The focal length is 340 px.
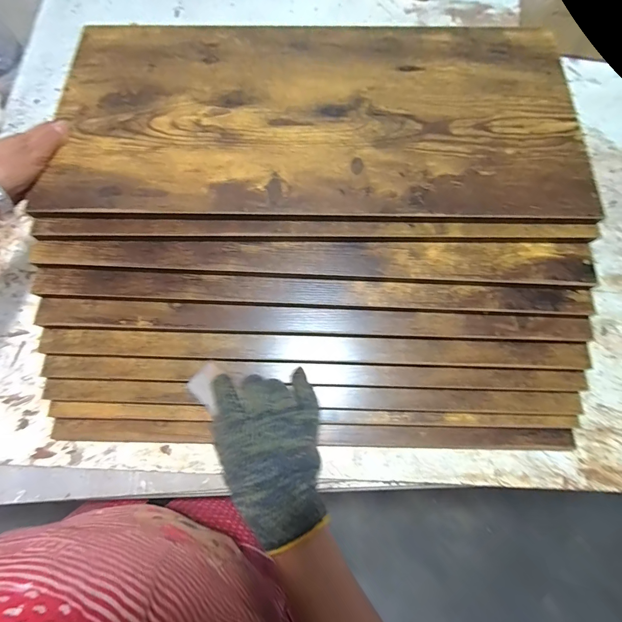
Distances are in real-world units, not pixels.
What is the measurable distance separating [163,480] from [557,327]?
46.2cm

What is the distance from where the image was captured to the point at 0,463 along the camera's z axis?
38.7cm

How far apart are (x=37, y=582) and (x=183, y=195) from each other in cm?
30.9

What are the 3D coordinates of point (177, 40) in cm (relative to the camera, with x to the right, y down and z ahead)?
(-16.4, -33.4, 41.5)

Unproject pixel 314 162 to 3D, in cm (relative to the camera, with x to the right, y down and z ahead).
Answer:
(0.4, -15.8, 35.6)

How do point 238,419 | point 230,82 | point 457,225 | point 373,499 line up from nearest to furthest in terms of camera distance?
point 238,419
point 457,225
point 230,82
point 373,499

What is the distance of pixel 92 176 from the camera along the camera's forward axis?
35.5 centimetres

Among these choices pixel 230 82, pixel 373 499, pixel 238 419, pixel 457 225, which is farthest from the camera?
pixel 373 499

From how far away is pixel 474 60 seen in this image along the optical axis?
401 mm

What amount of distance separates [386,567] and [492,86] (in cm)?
133.3

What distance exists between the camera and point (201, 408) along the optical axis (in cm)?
37.8

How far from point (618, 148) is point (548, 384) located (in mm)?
427

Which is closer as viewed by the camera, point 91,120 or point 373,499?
point 91,120

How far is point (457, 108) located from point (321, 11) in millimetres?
409

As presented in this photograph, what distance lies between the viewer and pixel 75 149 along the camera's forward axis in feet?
1.210

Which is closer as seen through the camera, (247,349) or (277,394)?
(277,394)

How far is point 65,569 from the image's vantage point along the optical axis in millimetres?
188

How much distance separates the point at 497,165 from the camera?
35.6 centimetres

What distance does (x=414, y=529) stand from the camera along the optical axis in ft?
3.864

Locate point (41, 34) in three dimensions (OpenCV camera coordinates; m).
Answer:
(-0.465, -0.476, 0.580)

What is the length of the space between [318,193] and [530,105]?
0.886 feet

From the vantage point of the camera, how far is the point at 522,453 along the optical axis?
0.383 m

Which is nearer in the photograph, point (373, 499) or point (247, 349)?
point (247, 349)
